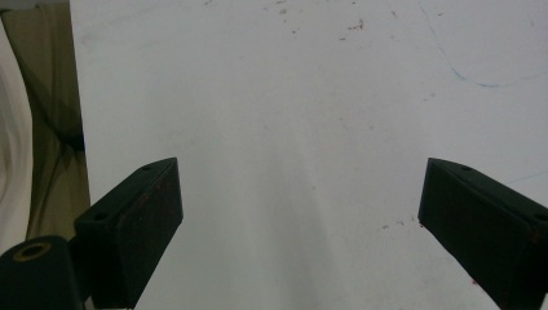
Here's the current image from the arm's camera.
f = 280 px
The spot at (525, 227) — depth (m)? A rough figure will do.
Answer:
It's about 0.06 meters away.
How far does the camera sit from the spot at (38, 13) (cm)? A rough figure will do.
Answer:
It's roughly 35 centimeters from the lens.
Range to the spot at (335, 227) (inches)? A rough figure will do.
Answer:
Looks like 8 inches.
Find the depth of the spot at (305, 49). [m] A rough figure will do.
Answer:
The depth is 0.24 meters.
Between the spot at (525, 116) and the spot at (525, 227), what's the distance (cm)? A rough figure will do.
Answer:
About 21 centimeters.
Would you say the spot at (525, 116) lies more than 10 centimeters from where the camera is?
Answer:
yep
